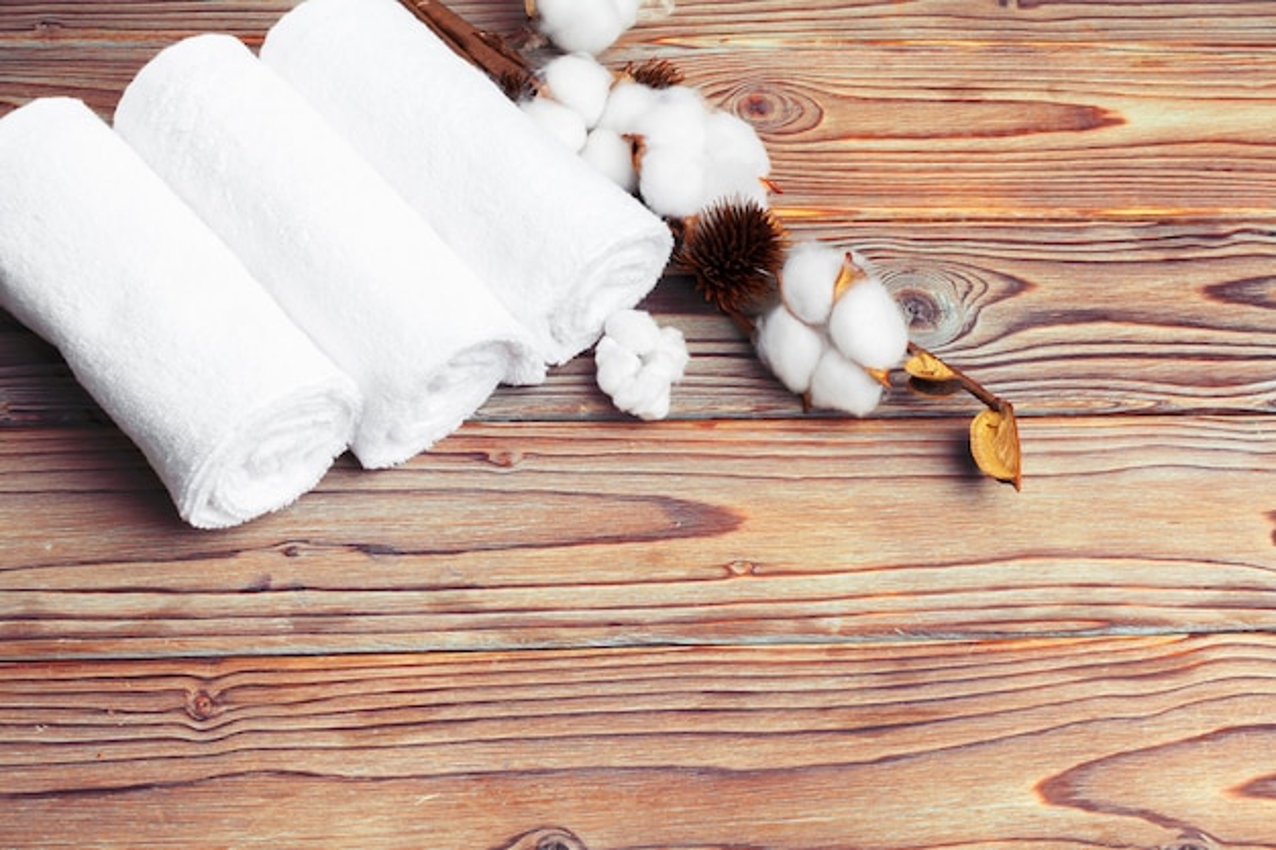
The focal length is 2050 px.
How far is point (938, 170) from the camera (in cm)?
103.1
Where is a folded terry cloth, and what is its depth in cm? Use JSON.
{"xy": [327, 243], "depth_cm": 87.6}
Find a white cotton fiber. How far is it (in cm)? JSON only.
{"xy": [641, 363], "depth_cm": 92.9}
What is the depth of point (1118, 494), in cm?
93.9
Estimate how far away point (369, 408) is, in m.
0.879
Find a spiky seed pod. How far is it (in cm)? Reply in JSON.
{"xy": [734, 255], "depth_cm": 93.0}
